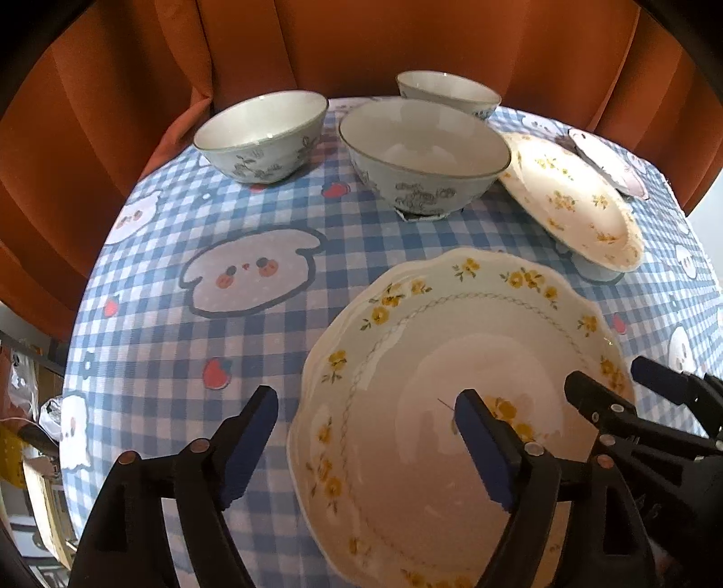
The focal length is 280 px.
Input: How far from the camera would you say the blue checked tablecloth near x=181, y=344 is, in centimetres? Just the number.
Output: 17.0
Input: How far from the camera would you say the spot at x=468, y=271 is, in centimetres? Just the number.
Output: 15.8
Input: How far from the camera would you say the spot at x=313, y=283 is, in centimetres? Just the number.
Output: 19.0
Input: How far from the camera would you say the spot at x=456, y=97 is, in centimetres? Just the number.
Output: 26.5
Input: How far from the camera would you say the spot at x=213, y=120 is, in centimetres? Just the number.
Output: 19.3
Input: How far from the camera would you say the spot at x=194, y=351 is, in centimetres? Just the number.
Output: 16.8
